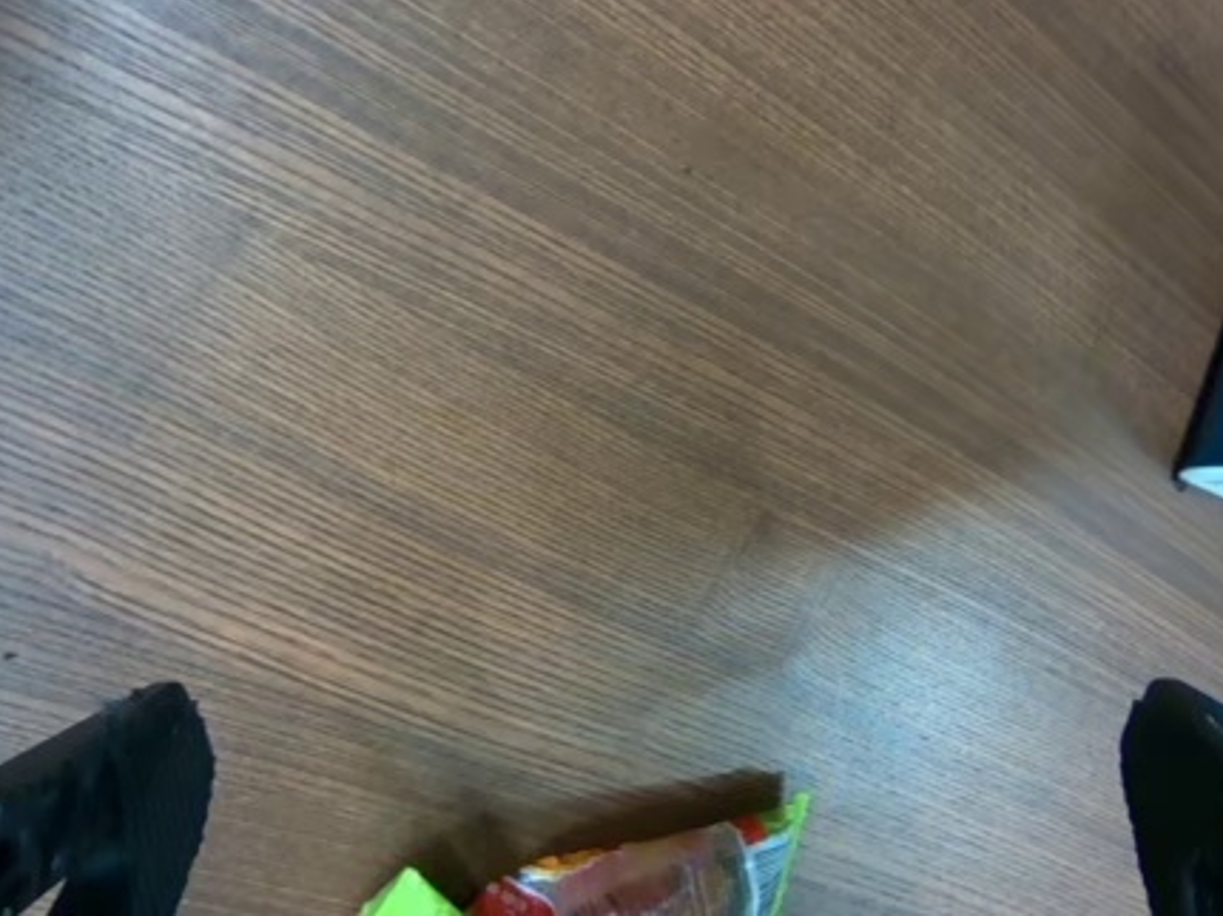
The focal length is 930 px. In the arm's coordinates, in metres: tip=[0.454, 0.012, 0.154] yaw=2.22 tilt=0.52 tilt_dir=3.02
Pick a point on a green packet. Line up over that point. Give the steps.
Green packet: pixel (709, 871)
Spot straight below the gripper: (438, 477)
Offset right in the image ≈ 0.073 m
Offset up in the image ≈ -0.118 m
Image right, in the arm's axes = (cos(yaw), sin(yaw)) = (cos(2.22), sin(2.22)) = (-0.605, 0.797)
Image up, in the arm's axes = (-sin(yaw), cos(yaw)) = (-0.797, -0.605)
Move = offset right × image right + offset up × image up = 0.073 × (-0.605, 0.797) + (-0.118) × (-0.797, -0.605) = (0.050, 0.130) m
Target = tip + move = (0.454, 0.012) + (0.050, 0.130) = (0.504, 0.142) m
Distance to move = √(0.050² + 0.130²) = 0.139 m
Lined up already (within 0.02 m)? 0.139 ≥ 0.02, so no
